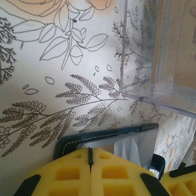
Query: As seen in the photo, which lies farther from the camera: the orange-tan credit card at pixel (183, 40) or pixel (51, 128)?
Result: The orange-tan credit card at pixel (183, 40).
Query: What's the distance from my viewpoint to the card holder at pixel (77, 140)?
Result: Approx. 9.3cm.
Query: Tell me how far into the scene pixel (34, 108) sits, measured from the camera.
Result: Approx. 7.0cm.
Query: How far is it from the card holder at pixel (77, 140) over to pixel (34, 108)?
Result: Approx. 3.5cm.
Query: distance pixel (34, 46) and the orange-tan credit card at pixel (183, 40)
Result: Approx. 9.8cm.
